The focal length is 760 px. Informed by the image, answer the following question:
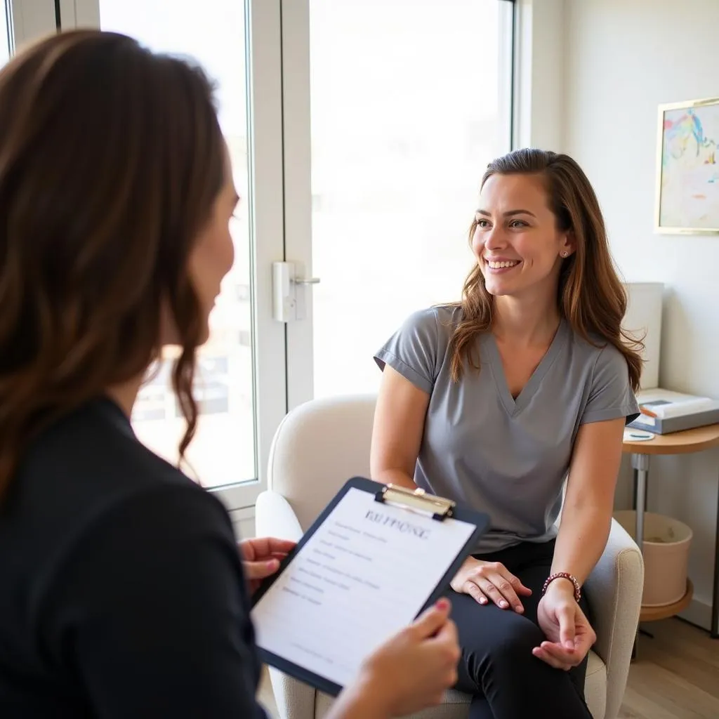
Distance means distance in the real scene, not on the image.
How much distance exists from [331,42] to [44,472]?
7.23 ft

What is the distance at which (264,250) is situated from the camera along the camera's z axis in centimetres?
238

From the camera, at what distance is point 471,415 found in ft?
5.30

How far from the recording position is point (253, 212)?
236 centimetres

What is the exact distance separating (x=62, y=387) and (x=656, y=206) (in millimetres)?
2361

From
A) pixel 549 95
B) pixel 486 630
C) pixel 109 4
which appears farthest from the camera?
pixel 549 95

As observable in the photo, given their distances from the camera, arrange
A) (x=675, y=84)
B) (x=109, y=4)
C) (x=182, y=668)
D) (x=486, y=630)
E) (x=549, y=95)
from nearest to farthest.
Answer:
1. (x=182, y=668)
2. (x=486, y=630)
3. (x=109, y=4)
4. (x=675, y=84)
5. (x=549, y=95)

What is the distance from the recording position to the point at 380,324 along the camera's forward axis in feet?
8.91

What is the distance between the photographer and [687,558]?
2.45 metres

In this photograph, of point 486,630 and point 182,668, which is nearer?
point 182,668

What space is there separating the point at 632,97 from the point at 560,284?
1.22m

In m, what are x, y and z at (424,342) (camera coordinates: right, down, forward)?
(0.14, -0.04, 1.68)

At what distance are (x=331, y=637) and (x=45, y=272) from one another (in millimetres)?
541

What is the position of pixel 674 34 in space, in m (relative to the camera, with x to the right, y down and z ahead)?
(1.02, -1.05, 2.46)

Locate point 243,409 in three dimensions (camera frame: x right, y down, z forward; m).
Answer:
(-0.37, 0.16, 2.47)

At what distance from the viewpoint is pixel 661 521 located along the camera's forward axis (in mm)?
2574

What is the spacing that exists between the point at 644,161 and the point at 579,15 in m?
0.66

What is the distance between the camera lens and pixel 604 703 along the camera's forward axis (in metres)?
1.46

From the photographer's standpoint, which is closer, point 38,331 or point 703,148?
point 38,331

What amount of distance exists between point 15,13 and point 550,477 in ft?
5.68

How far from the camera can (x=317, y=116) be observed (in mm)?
2473

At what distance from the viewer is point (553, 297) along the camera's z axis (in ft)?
5.83
